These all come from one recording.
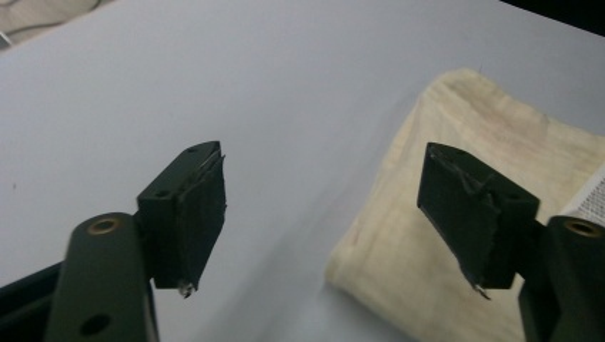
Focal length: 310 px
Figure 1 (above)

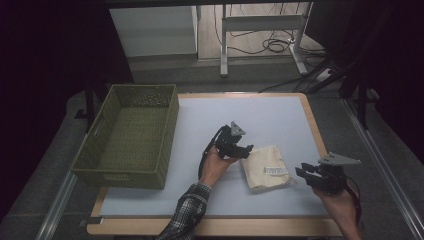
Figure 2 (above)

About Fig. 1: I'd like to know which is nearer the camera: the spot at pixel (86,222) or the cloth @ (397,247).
The spot at pixel (86,222).

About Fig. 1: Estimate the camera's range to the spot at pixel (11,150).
0.188m.

